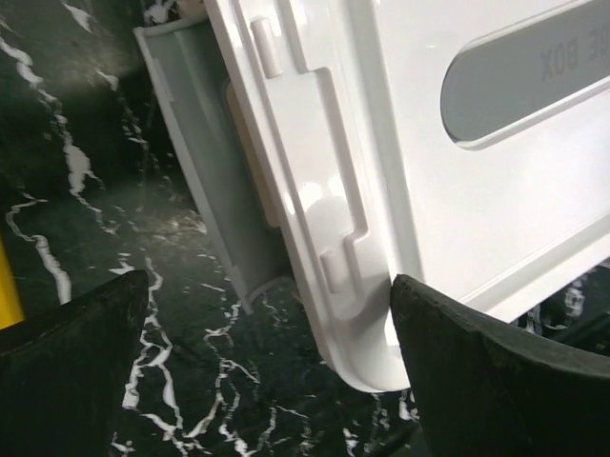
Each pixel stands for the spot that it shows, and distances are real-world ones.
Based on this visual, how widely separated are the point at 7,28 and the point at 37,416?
0.682 feet

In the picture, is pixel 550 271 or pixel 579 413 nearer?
pixel 579 413

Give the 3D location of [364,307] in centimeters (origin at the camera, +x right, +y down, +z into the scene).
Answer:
(2.1, 2.8, 14.8)

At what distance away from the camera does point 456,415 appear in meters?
0.100

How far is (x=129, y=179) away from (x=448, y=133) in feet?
0.604

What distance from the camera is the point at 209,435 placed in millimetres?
320

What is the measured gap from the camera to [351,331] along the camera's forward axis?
0.491ft

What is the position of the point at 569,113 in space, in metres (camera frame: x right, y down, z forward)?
(0.104, -0.045, 0.170)

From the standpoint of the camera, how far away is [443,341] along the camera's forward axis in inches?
4.22

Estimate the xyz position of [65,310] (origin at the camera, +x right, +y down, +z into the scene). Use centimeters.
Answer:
(-6.1, 2.1, 10.0)

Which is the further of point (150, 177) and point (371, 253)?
point (150, 177)

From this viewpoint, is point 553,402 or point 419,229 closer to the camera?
point 553,402

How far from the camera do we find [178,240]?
0.877 ft

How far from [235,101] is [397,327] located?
9.2 cm

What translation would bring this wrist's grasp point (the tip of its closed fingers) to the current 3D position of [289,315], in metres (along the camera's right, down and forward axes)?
(0.001, 0.049, 0.176)

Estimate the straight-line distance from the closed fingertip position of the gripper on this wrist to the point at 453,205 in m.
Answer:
0.073

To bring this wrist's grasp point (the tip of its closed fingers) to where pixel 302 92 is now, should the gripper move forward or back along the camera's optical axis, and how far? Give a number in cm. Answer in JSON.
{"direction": "back", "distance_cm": 3.0}

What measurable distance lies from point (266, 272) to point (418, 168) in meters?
0.063

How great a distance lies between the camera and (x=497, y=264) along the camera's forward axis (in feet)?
0.565

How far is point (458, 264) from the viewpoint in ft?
0.533

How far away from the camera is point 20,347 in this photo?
76 millimetres

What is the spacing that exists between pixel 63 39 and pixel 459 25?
0.642ft

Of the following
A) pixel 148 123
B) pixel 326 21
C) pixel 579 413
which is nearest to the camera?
pixel 579 413

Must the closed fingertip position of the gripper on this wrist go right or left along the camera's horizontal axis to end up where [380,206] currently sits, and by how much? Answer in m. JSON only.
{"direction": "right", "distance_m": 0.039}

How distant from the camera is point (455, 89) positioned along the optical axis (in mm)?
141

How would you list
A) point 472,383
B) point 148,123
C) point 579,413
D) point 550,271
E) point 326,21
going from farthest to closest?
point 148,123, point 550,271, point 326,21, point 472,383, point 579,413

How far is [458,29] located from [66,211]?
8.61 inches
